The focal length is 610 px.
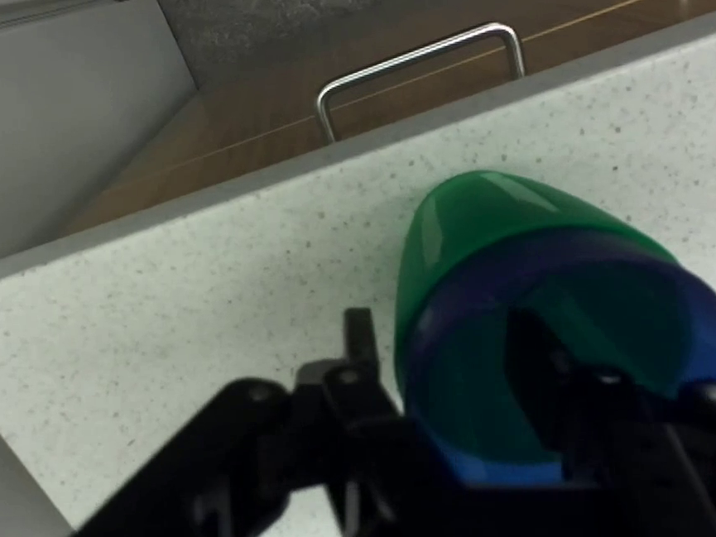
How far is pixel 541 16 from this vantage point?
17.11 inches

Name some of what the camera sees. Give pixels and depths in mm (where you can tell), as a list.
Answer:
- blue cup (711, 344)
- green cup (479, 208): 176 mm

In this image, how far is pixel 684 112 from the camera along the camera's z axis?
0.215m

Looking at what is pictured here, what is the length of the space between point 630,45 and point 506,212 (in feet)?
0.333

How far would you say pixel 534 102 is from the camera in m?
0.211

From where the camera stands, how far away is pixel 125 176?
1.488ft

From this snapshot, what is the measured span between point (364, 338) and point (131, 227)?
0.427 ft

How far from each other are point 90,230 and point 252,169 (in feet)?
0.364

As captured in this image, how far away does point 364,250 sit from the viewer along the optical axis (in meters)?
0.232

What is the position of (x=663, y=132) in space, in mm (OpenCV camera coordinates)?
(106, -47, 217)

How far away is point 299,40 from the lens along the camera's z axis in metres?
0.998

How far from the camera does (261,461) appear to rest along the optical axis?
4.42 inches

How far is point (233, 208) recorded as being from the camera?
0.222 meters

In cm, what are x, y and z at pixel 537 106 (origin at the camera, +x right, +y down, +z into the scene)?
(6.1, -5.5, 21.1)

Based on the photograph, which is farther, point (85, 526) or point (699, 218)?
point (699, 218)

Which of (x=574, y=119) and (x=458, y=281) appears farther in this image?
(x=574, y=119)

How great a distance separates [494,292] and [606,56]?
125 mm

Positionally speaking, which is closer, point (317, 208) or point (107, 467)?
point (317, 208)
